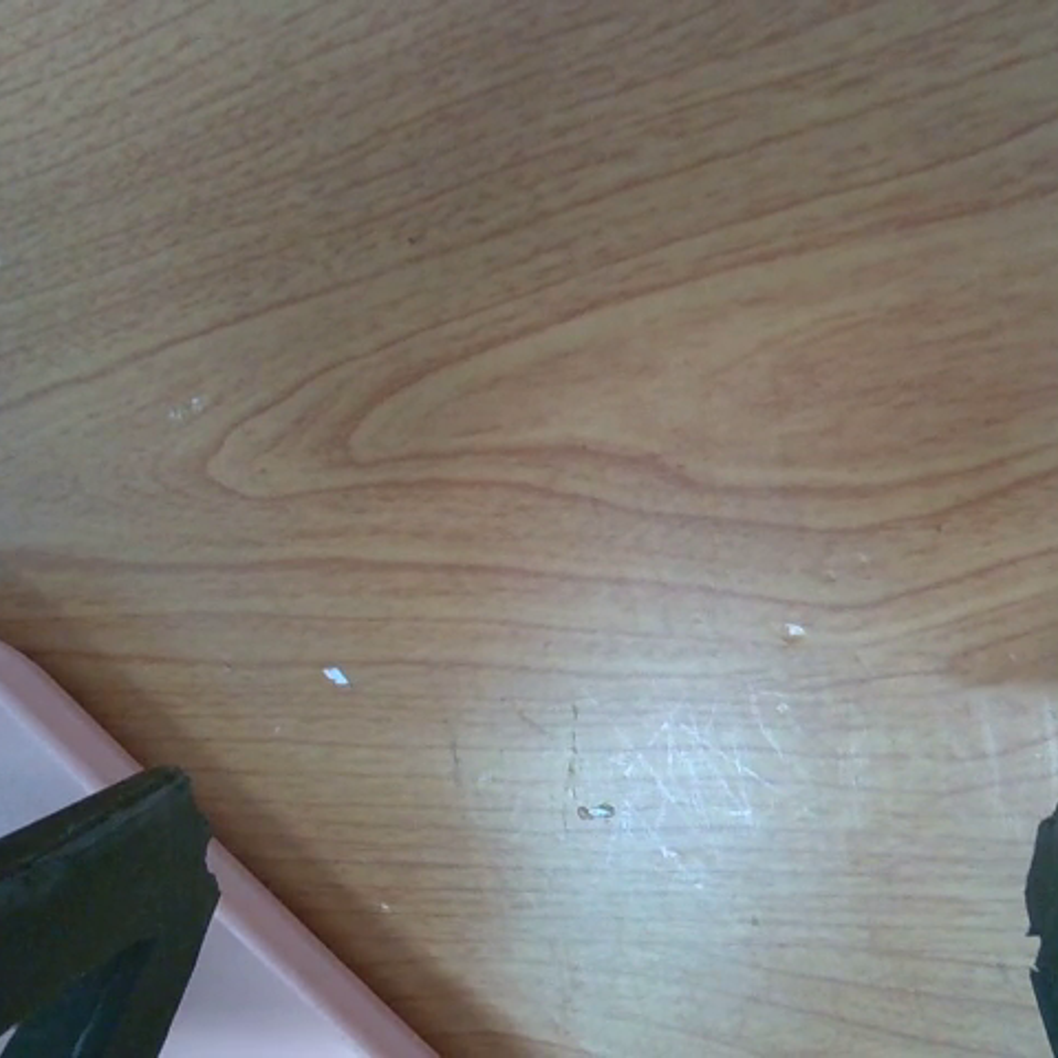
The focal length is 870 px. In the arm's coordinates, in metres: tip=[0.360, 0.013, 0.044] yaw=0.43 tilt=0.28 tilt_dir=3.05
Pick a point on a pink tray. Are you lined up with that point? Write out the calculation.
Pink tray: pixel (5, 750)
Going straight down, the gripper lands at: (683, 692)
Error right in the image ≈ -0.117 m
Error up in the image ≈ -0.023 m
Image right, in the arm's axes = (cos(yaw), sin(yaw)) = (cos(0.43), sin(0.43)) = (0.909, 0.417)
Image up, in the arm's axes = (-sin(yaw), cos(yaw)) = (-0.417, 0.909)
Move = error right × image right + error up × image up = -0.117 × (0.909, 0.417) + (-0.023) × (-0.417, 0.909) = (-0.097, -0.070) m
Target = tip + move = (0.360, 0.013) + (-0.097, -0.070) = (0.263, -0.057) m
Distance to move = √((-0.097)² + (-0.070)²) = 0.120 m
Lined up (within 0.02 m)? 0.120 ≥ 0.02, so no
